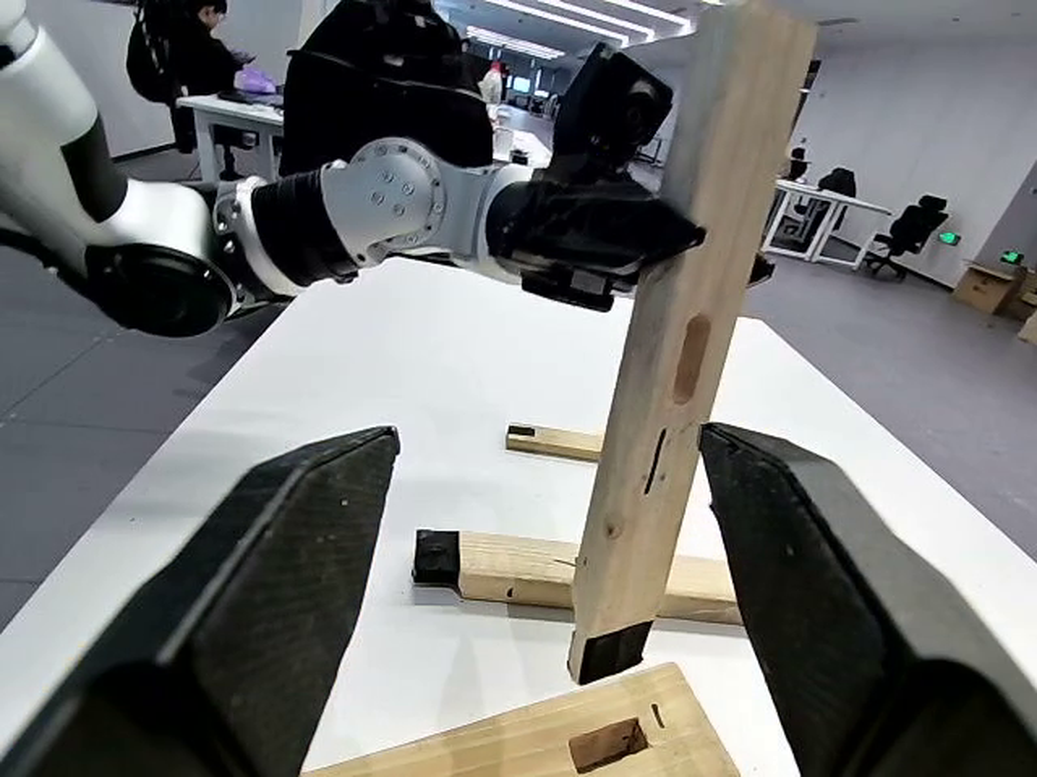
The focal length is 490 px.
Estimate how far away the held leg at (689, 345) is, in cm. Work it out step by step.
Actual size ≈ 3.6 cm
Edge pixels: (629, 329), (726, 355)
Size in the image = sqrt((726 - 629)^2 + (355 - 329)^2) = 100 px
Distance from the camera = focal length * actual size / size in the image = 490 * 3.6 / 100 = 17.6 cm
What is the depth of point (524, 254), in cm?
22.4
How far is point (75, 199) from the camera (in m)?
0.24
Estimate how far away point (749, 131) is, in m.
0.15
